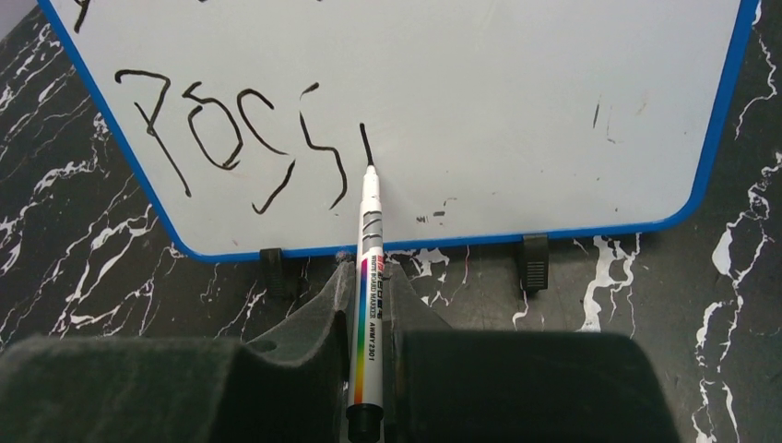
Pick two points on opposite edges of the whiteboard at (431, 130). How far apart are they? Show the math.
Physical size ~ 30.1 cm
Edges: (112, 130), (720, 130)
Apparent size = 720 - 112 = 608 px
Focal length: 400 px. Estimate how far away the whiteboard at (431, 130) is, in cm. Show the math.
Depth = focal length * physical size / apparent size = 400 * 30.1 / 608 = 19.8 cm
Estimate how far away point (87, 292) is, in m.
0.30
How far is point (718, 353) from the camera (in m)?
0.20
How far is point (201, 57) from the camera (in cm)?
18.8
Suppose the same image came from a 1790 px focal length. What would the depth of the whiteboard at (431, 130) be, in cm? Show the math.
Depth = focal length * physical size / apparent size = 1790 * 30.1 / 608 = 88.6 cm
